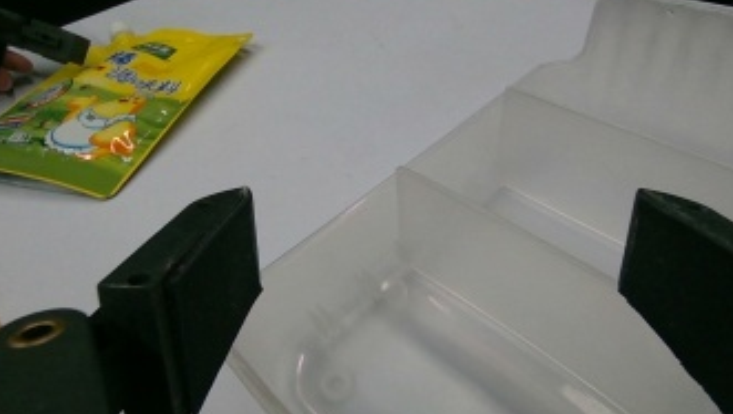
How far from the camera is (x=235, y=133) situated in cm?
33.8

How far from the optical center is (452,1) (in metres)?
0.453

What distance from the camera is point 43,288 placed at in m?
0.259

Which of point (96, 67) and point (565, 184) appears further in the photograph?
point (96, 67)

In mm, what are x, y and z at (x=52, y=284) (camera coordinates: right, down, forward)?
(-163, 40, 261)

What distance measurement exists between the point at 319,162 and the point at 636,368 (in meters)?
0.206

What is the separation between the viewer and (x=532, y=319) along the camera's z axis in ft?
0.596

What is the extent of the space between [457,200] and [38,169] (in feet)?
0.907

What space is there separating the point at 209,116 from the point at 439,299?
233mm

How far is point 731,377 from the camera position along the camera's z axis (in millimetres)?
69

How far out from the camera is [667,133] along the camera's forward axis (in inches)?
9.14

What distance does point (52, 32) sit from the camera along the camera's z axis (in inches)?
15.54

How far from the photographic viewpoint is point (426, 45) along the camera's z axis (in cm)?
39.3

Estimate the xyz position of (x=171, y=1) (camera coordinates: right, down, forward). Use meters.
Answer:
(-0.218, -0.232, 0.548)

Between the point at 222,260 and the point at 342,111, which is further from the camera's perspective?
the point at 342,111

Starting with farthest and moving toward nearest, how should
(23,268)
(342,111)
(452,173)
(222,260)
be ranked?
(342,111) > (23,268) > (452,173) > (222,260)

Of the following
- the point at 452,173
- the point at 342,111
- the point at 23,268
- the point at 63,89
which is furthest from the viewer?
the point at 63,89

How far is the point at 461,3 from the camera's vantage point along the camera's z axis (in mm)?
447

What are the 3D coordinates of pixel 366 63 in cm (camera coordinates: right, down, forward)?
(0.1, -11.6, 38.6)

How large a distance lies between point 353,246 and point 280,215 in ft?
0.292

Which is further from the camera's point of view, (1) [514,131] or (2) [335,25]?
(2) [335,25]

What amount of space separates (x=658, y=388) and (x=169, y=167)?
293 mm
